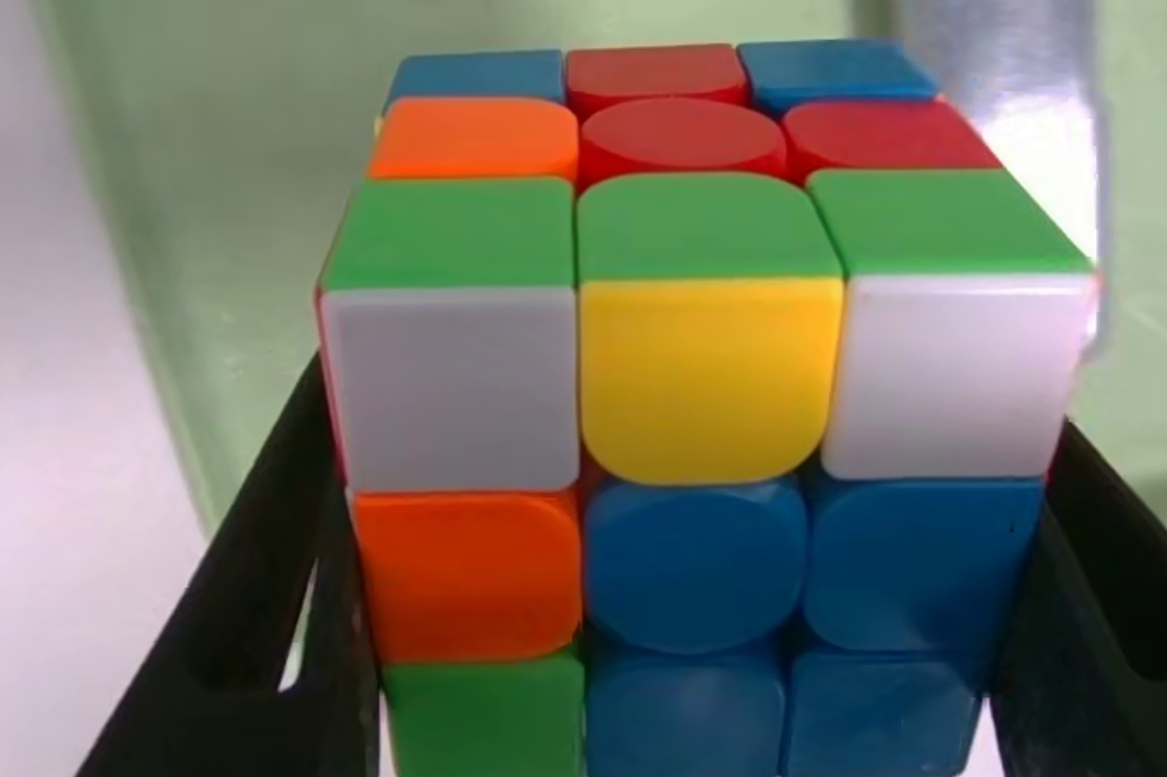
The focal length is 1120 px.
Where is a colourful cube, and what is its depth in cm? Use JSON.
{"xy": [445, 283], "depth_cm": 8.6}
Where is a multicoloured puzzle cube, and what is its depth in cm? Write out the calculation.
Location: (705, 292)
Edge pixels: (333, 419), (1066, 406)
Size in pixels = sqrt((1066 - 333)**2 + (419 - 406)**2) = 733 px
Physical size ~ 6.0 cm
Distance from the camera = focal length * physical size / size in pixels = 1120 * 6.0 / 733 = 9.2 cm
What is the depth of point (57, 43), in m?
0.205
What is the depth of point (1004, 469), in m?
0.096
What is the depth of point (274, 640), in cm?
8.9
